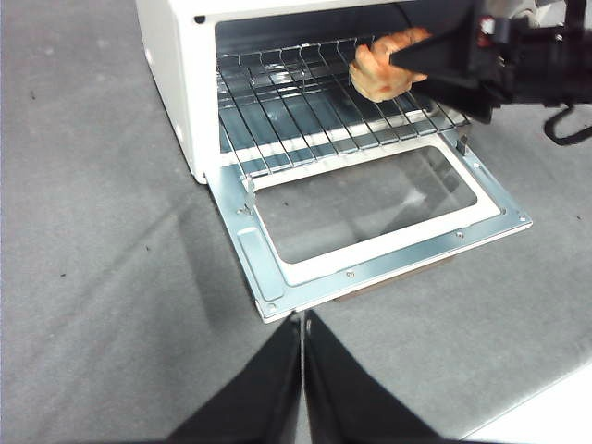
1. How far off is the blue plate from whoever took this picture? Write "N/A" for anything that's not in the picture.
N/A
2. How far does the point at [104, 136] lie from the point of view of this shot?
45.8 cm
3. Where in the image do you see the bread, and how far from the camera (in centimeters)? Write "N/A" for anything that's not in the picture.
[383, 69], 38.8 cm
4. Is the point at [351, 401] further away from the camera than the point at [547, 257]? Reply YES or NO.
NO
